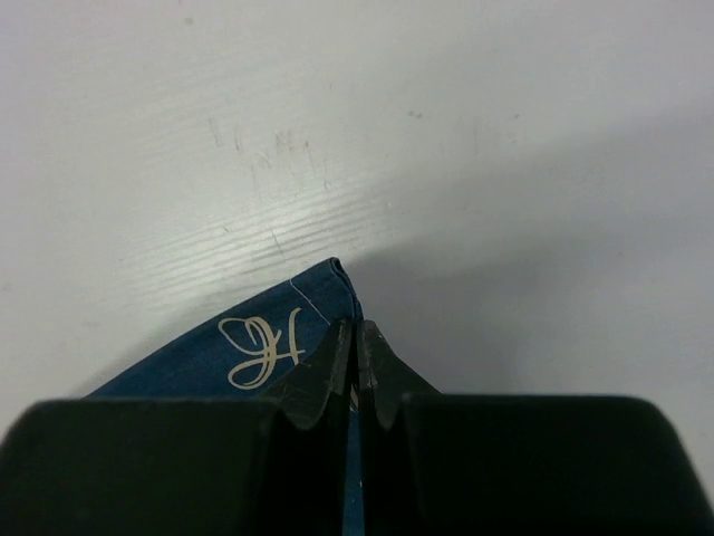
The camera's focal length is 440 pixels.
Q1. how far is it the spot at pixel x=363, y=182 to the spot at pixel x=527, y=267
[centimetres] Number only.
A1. 8.7

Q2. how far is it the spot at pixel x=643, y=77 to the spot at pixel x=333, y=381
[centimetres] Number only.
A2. 20.1

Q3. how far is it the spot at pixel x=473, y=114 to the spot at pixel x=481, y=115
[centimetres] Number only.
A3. 0.4

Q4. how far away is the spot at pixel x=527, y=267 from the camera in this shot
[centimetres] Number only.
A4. 20.7

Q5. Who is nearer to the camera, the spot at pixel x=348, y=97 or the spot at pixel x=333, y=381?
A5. spot at pixel x=333, y=381

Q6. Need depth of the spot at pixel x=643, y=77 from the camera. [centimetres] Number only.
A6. 19.4

